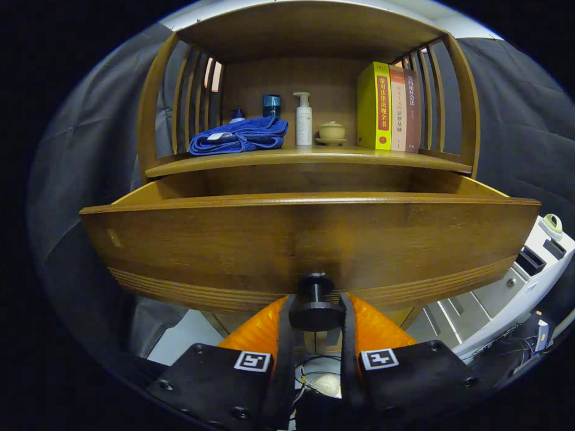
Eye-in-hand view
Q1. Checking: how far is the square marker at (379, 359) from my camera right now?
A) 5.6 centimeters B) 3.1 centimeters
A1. A

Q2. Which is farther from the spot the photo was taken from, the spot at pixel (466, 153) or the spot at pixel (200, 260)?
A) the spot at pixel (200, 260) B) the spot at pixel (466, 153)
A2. B

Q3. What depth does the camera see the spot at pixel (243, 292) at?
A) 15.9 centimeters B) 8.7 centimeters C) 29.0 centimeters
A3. A

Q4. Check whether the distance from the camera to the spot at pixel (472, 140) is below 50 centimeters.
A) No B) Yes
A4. B

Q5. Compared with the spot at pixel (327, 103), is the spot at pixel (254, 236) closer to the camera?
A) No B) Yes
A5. B

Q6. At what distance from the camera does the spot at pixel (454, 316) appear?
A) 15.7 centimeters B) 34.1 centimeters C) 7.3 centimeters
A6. B

